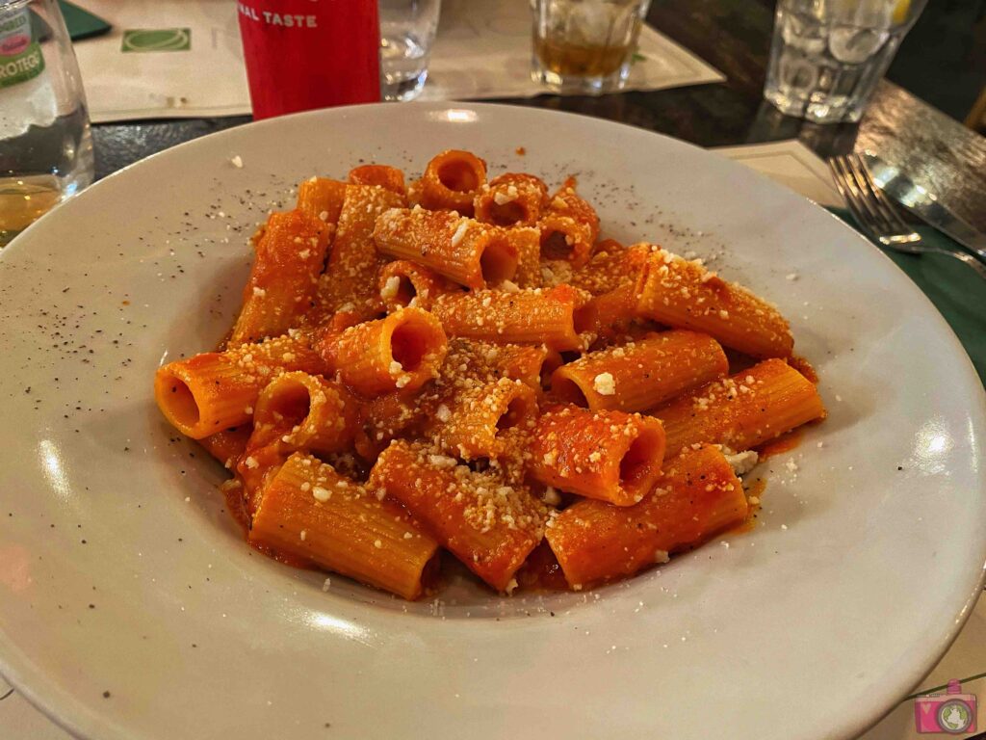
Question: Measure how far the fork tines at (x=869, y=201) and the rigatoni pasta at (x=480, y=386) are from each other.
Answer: Going straight from the fork tines at (x=869, y=201) to the rigatoni pasta at (x=480, y=386) covers 17.5 centimeters.

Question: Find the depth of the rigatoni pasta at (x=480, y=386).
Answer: Seen from the camera, the rigatoni pasta at (x=480, y=386) lies at a depth of 25.9 centimeters.

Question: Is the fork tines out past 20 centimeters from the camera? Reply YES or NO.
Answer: YES

